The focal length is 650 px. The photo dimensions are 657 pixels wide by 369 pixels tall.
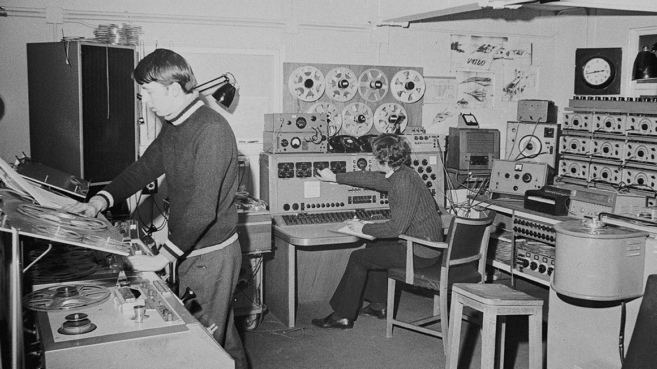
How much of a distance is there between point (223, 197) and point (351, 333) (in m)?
2.19

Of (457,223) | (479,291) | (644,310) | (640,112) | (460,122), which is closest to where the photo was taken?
(644,310)

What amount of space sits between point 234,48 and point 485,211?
8.25ft

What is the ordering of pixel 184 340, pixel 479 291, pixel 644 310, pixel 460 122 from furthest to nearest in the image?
pixel 460 122, pixel 479 291, pixel 644 310, pixel 184 340

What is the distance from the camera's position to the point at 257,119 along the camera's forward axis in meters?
5.14

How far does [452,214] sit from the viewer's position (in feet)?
18.6

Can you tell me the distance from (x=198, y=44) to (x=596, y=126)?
10.4ft

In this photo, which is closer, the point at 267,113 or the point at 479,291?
the point at 479,291

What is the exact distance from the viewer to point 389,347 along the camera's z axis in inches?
172

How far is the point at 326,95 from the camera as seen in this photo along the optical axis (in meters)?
5.35

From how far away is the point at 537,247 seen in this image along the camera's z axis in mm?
5134

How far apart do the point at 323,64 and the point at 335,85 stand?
0.63 feet

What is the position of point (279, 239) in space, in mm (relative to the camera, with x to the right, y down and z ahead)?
(-360, 404, 4764)

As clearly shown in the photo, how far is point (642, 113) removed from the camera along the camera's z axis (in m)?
4.82

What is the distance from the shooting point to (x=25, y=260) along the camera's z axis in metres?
2.79

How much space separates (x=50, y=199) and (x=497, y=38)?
15.1 ft

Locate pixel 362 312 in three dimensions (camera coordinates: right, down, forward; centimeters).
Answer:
(26, 99, 500)

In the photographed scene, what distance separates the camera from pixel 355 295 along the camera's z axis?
4612 mm

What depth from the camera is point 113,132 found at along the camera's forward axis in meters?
4.14

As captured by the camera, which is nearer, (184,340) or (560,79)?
(184,340)

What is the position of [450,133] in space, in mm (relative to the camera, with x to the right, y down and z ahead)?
(1074, -447, 5729)

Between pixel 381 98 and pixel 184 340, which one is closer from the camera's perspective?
pixel 184 340

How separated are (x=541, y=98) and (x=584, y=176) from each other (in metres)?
1.26
